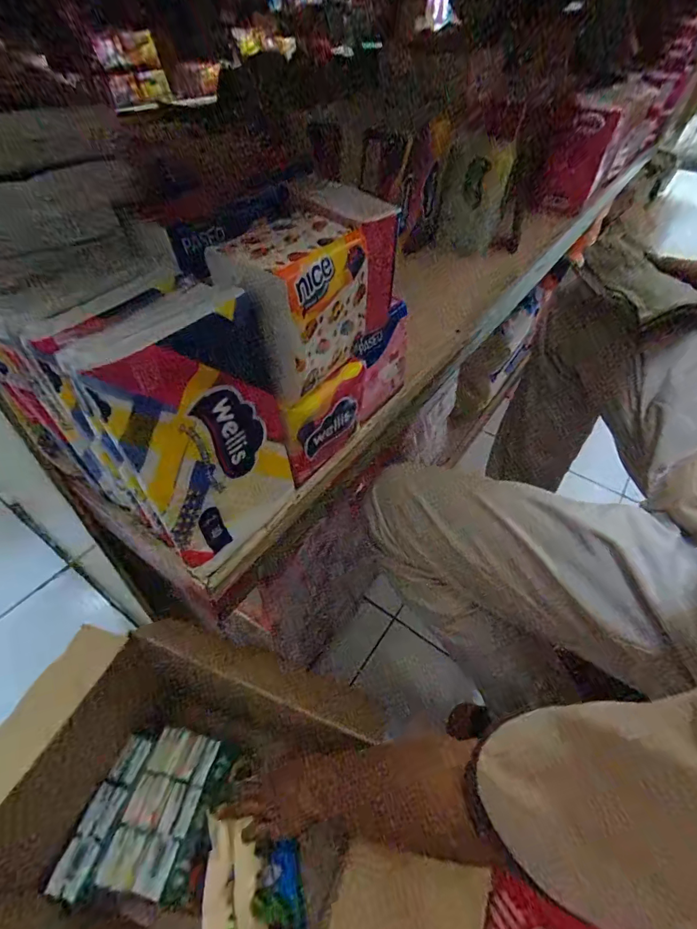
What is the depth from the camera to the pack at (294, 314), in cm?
30.0
